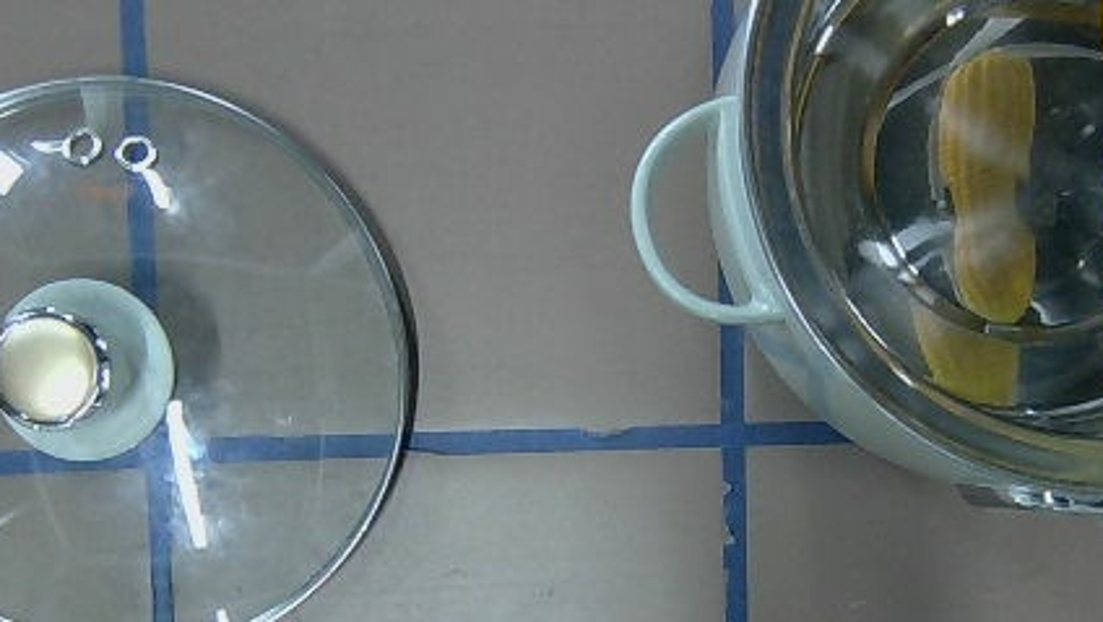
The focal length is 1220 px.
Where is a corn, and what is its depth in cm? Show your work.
Position in the image: (987, 105)
Edge pixels: (985, 53), (985, 318)
Apparent size = 318 − 53 = 265 px
Real size ≈ 9.3 cm
Distance = focal length × real size / apparent size = 1220 × 9.3 / 265 = 42.8 cm
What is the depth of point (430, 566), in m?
0.503
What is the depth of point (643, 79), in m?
0.494
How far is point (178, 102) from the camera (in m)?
0.487
